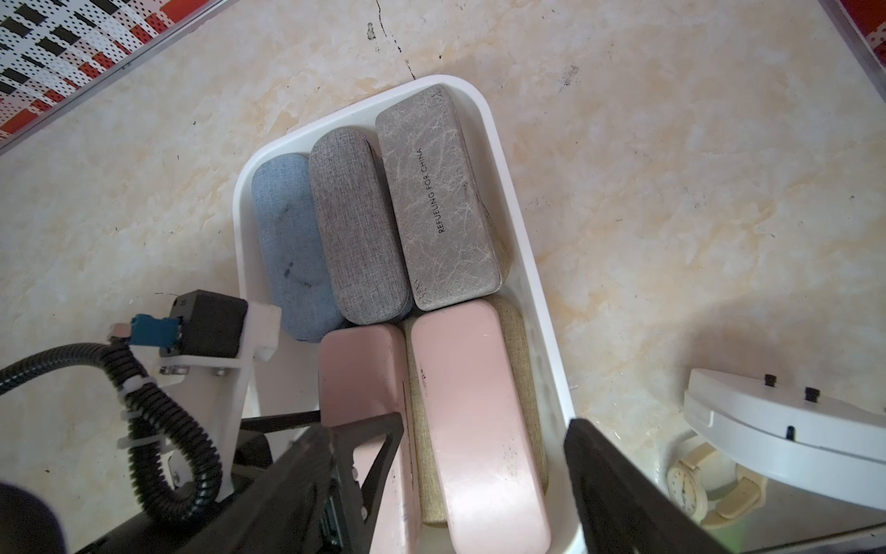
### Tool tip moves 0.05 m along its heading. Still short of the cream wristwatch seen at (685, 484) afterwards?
yes

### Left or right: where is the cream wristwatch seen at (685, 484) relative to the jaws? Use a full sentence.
Compared with the jaws, the cream wristwatch seen at (685, 484) is off to the right.

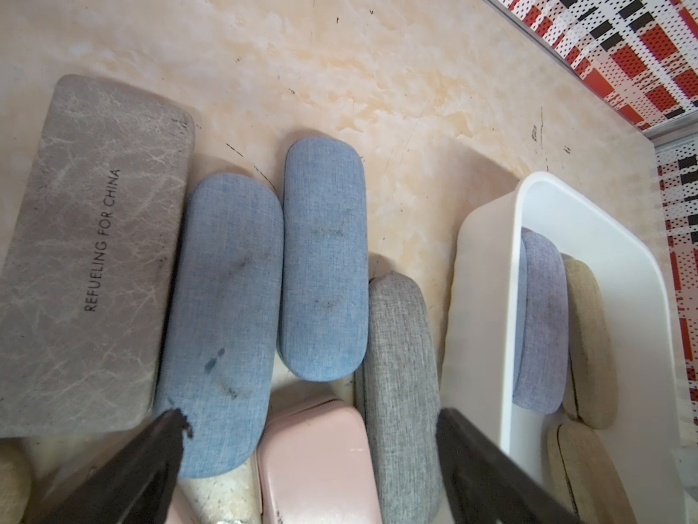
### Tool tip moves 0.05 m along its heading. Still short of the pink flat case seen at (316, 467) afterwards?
no

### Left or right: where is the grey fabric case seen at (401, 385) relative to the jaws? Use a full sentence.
Compared with the jaws, the grey fabric case seen at (401, 385) is off to the right.

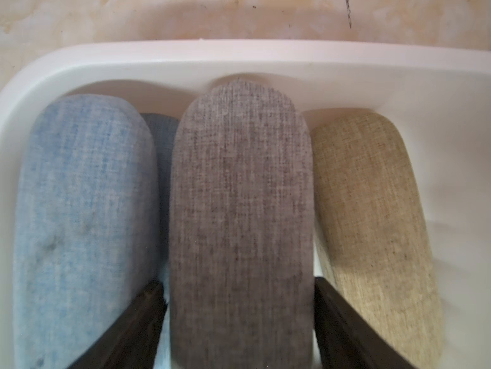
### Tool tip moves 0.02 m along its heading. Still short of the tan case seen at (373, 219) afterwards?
yes

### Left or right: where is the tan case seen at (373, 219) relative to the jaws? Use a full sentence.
Compared with the jaws, the tan case seen at (373, 219) is off to the right.

